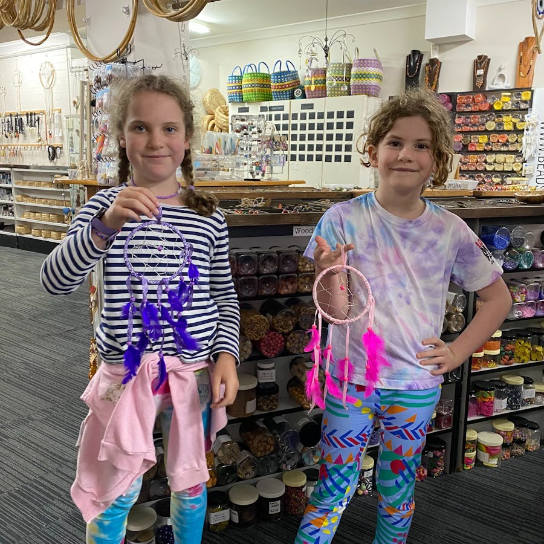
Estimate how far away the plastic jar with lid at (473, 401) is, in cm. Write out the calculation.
Edge pixels: (472, 387), (470, 418)
Physical span ≈ 15.9 cm
Span in pixels = √((472 - 470)² + (418 - 387)²) = 31 px
Focal length ≈ 530 px
Depth = focal length × physical span / span in pixels = 530 × 15.9 / 31 = 271.8 cm
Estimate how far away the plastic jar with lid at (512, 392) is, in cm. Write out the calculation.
Edge pixels: (512, 374), (512, 410)
Physical span ≈ 19.1 cm
Span in pixels = 410 - 374 = 36 px
Depth = focal length × physical span / span in pixels = 530 × 19.1 / 36 = 281.2 cm
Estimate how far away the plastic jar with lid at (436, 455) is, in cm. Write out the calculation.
Edge pixels: (435, 437), (435, 478)
Physical span ≈ 20.3 cm
Span in pixels = 478 - 437 = 41 px
Depth = focal length × physical span / span in pixels = 530 × 20.3 / 41 = 262.4 cm
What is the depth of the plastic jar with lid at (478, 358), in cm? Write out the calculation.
Edge pixels: (480, 348), (479, 370)
Physical span ≈ 11.3 cm
Span in pixels = √((480 - 479)² + (370 - 348)²) = 22 px
Depth = focal length × physical span / span in pixels = 530 × 11.3 / 22 = 272.2 cm
